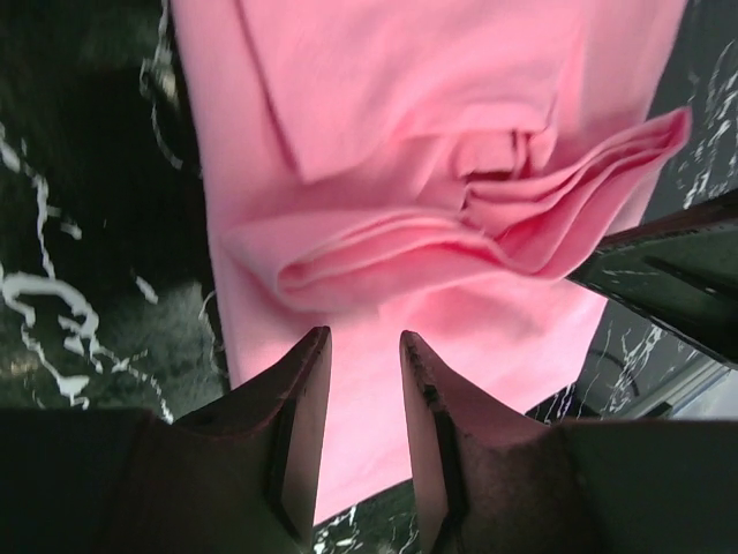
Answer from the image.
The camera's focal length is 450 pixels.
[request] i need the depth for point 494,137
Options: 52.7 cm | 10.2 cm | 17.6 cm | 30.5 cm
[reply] 17.6 cm
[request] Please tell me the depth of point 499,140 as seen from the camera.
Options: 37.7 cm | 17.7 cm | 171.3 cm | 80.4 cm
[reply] 17.7 cm
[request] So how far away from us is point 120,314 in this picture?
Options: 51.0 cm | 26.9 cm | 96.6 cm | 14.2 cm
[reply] 14.2 cm
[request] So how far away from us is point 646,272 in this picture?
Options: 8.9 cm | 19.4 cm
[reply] 19.4 cm
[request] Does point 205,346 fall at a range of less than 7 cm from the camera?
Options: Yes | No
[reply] No
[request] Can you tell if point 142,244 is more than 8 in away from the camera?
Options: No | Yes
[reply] No
